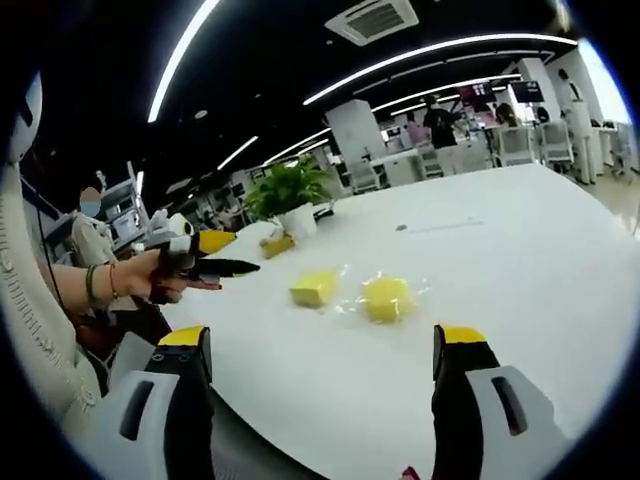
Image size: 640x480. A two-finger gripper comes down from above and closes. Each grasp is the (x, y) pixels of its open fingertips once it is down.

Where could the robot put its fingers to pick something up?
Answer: [[363, 310], [413, 294]]

